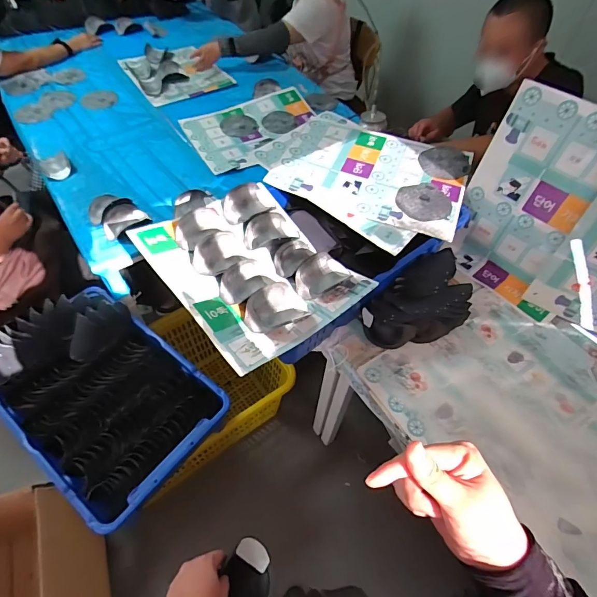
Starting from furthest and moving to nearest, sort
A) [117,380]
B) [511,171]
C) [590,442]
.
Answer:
[117,380] > [511,171] > [590,442]

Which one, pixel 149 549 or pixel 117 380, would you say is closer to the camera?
pixel 117 380

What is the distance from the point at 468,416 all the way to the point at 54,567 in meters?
1.097

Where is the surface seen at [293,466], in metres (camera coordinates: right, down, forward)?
(-0.023, 0.706, 1.617)

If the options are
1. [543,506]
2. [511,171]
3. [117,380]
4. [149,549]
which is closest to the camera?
[543,506]

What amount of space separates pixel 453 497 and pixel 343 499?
4.604 ft

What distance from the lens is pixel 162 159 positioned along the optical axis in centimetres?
144.6

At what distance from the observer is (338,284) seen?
0.891 m

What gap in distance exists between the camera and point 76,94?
5.536ft

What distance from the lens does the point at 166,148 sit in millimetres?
1485

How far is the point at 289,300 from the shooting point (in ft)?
2.794

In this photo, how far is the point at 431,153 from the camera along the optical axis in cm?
119.4

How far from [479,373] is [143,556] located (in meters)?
1.328

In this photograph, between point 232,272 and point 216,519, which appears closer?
point 232,272

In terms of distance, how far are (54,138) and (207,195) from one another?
0.703 metres

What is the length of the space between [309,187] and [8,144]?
41.80 inches

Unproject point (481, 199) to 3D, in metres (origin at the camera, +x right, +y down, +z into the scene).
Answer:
(0.519, -0.280, 1.092)

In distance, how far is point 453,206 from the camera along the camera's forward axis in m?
1.078

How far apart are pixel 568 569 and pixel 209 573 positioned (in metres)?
0.660

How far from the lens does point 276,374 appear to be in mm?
1510

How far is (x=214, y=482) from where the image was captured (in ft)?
5.142

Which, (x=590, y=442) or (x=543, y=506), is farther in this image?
(x=590, y=442)

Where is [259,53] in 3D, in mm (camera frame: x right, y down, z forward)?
(-189, -1198, 1880)
